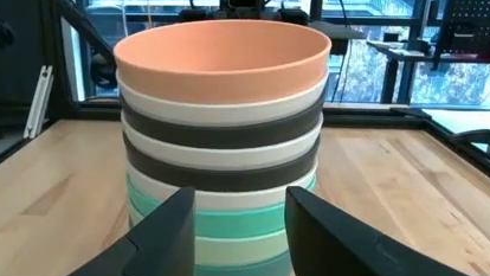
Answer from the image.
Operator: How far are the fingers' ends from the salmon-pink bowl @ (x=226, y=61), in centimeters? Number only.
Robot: 24.6
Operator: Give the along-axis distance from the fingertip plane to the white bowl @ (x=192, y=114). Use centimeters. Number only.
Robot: 11.6
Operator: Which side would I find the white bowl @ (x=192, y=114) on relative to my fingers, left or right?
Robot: left
